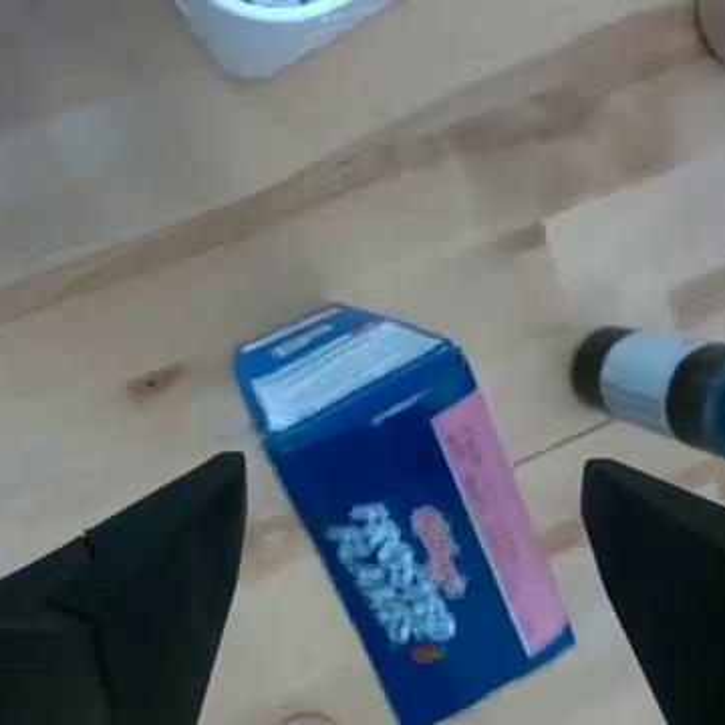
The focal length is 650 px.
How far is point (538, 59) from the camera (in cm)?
23.3
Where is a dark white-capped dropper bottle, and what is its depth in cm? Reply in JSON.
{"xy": [721, 395], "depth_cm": 18.1}
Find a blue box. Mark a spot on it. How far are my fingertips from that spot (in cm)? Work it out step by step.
Where the fingertips would meet: at (418, 483), depth ≈ 11.0 cm
Blue box: at (359, 389), depth ≈ 11.6 cm
Ahead = object depth - fingertip depth = 11.6 - 11.0 = 0.6 cm
Right of the fingertips ≈ -1.0 cm
Down from the fingertips ≈ -1.5 cm
Distance = sqrt(ahead^2 + right^2 + down^2) = sqrt(0.6^2 + (-1.0)^2 + (-1.5)^2) = 1.9 cm
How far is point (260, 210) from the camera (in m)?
0.222
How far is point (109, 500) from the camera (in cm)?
22.7
